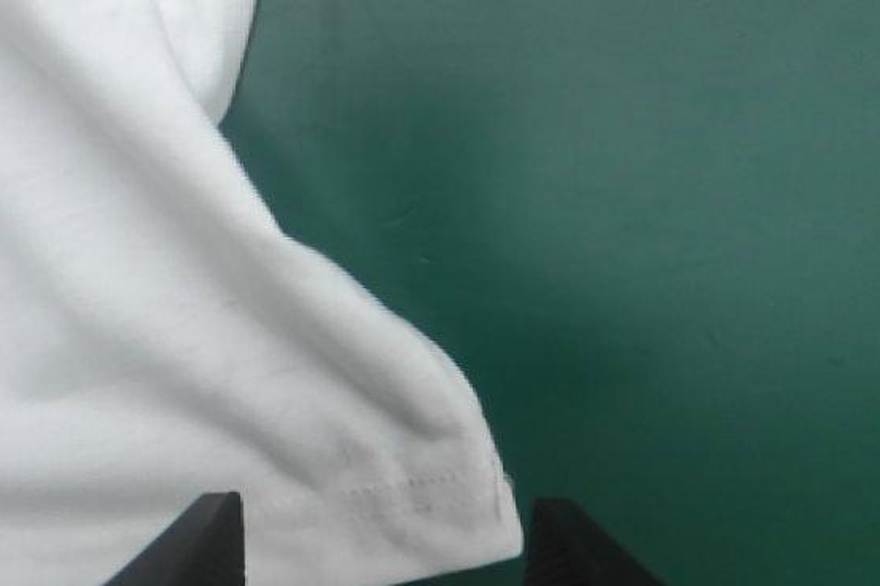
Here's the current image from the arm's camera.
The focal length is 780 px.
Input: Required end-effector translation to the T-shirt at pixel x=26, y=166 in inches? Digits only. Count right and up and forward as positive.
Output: [-2.6, +2.1, +1.8]
